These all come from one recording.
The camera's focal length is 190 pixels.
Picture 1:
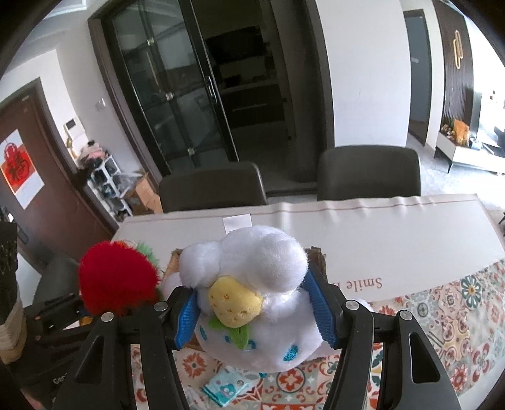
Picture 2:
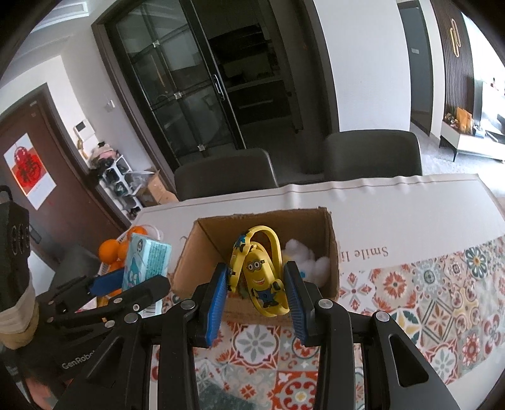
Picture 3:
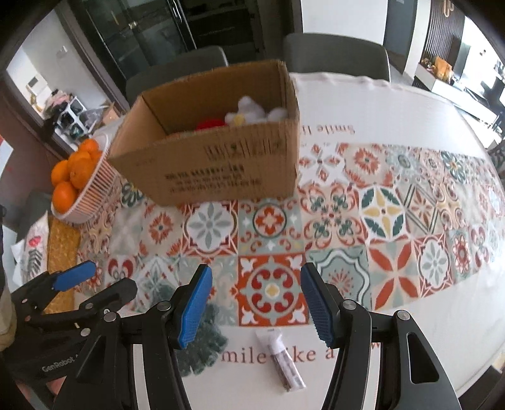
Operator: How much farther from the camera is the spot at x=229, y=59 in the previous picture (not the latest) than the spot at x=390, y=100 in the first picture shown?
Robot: 160.7cm
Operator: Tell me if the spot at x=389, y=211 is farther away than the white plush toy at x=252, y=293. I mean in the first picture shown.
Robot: Yes
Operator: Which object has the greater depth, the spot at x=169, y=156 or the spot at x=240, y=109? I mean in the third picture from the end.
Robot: The spot at x=240, y=109
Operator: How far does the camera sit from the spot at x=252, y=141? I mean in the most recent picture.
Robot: 17.6cm
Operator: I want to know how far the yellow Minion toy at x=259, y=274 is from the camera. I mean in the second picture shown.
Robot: 10.7cm
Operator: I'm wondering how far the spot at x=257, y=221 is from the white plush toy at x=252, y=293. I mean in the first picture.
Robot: 43.7cm
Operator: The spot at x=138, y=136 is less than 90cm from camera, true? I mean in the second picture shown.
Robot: No
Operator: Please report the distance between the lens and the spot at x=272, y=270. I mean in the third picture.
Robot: 25.4cm
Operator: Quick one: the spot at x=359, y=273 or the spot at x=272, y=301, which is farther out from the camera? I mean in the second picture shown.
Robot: The spot at x=359, y=273
